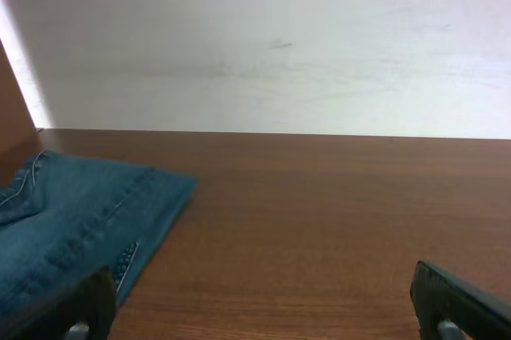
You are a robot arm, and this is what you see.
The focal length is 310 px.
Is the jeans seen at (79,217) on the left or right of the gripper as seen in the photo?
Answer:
Left for the jeans seen at (79,217).
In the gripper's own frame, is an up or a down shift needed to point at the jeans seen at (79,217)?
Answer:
It's down.
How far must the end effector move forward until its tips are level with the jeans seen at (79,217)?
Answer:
7.7 in in the pointing direction.
